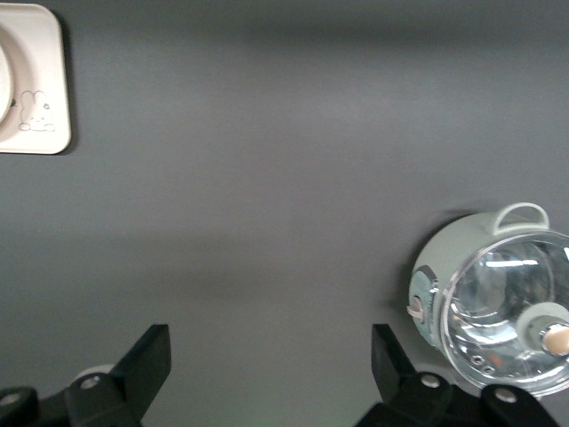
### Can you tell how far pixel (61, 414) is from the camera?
Depth: 10.0cm.

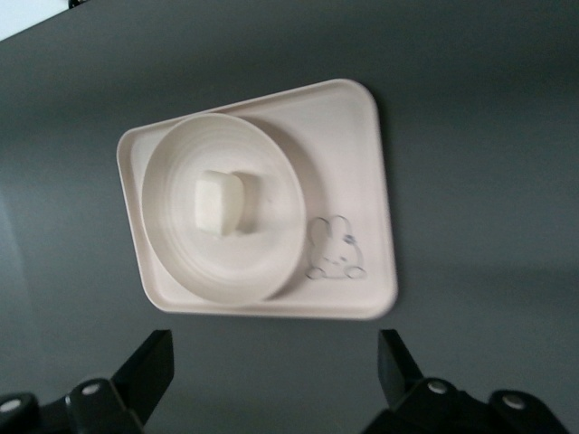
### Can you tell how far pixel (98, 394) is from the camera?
Depth: 10.5cm.

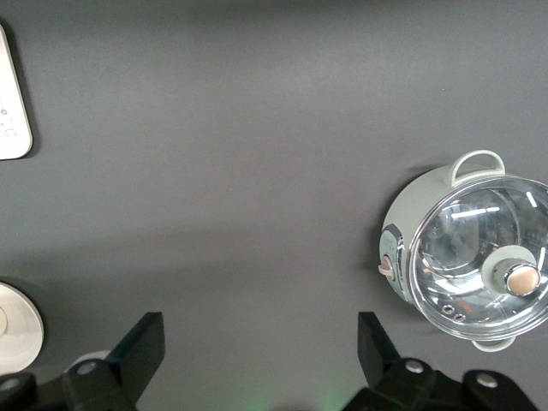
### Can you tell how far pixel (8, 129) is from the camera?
Depth: 53.9cm.

